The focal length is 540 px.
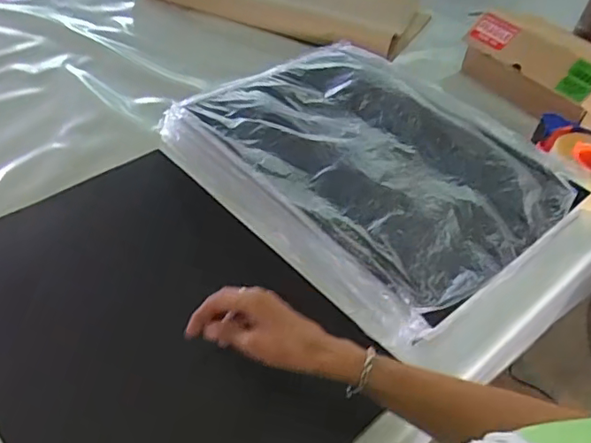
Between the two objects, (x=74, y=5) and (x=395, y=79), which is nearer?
(x=395, y=79)

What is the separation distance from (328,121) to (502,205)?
28.8 cm

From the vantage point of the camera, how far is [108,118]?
3.052 ft

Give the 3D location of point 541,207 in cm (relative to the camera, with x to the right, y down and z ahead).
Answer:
(35.1, -2.1, 81.7)

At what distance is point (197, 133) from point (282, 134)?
0.431 feet

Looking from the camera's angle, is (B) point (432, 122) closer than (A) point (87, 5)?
Yes

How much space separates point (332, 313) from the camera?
67.8 centimetres

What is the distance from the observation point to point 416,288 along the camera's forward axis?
26.32 inches

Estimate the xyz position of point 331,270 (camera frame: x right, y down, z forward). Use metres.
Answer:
(0.044, 0.062, 0.694)

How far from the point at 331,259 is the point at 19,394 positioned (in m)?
0.391

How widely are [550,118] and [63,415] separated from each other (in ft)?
2.937

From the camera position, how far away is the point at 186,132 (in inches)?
32.79

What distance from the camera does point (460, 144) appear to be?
899mm

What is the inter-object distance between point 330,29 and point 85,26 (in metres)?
0.539

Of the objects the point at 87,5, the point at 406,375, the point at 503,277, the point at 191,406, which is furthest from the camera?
the point at 87,5

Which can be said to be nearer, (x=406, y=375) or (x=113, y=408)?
(x=406, y=375)

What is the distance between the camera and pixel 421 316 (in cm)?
63.1

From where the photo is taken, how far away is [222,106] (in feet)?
2.902

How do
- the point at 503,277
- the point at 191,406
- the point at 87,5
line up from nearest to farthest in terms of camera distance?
1. the point at 191,406
2. the point at 503,277
3. the point at 87,5

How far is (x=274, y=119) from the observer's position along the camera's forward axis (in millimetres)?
863

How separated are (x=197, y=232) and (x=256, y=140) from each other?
0.171 metres

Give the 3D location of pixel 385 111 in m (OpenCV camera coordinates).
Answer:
(0.148, -0.183, 0.918)

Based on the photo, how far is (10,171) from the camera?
2.520 feet
